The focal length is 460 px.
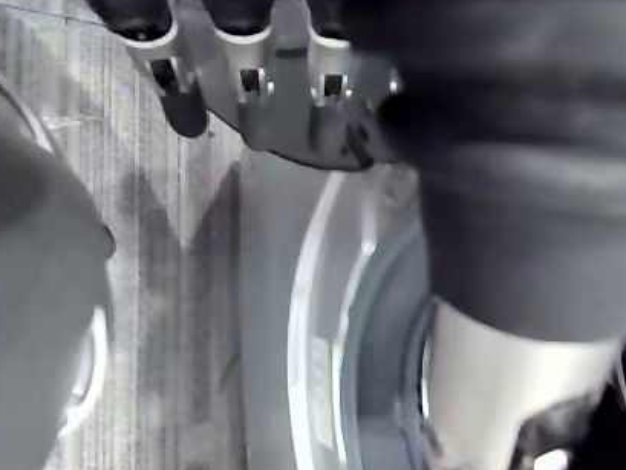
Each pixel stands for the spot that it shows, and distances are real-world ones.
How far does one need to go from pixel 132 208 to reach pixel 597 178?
1.932ft

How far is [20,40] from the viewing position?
0.557m

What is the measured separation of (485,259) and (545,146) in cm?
2.6

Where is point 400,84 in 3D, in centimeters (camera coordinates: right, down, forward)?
(1.4, -2.5, 7.7)

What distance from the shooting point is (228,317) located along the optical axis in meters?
0.622

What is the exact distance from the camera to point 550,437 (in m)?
0.097

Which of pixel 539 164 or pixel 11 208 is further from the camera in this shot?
pixel 11 208

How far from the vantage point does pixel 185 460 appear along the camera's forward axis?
0.579m

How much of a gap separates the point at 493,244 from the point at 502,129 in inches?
0.95

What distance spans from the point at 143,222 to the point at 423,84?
57.1 centimetres

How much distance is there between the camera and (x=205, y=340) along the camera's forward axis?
0.606 m

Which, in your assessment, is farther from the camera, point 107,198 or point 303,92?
point 107,198

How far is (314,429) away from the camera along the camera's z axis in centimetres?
38.0

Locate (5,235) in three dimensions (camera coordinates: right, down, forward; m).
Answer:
(-0.120, 0.000, 0.179)

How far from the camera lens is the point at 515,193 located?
0.245ft

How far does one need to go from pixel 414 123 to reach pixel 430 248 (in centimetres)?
3.2

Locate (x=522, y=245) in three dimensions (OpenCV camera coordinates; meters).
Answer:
(0.038, 0.002, 0.083)

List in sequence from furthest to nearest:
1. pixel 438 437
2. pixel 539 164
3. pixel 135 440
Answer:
pixel 135 440 > pixel 438 437 > pixel 539 164

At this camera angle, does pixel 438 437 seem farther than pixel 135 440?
No

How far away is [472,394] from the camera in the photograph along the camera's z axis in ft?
0.355

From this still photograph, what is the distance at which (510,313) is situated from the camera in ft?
0.307

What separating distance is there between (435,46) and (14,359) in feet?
0.621

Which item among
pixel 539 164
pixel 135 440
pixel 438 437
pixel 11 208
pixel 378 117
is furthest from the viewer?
pixel 135 440
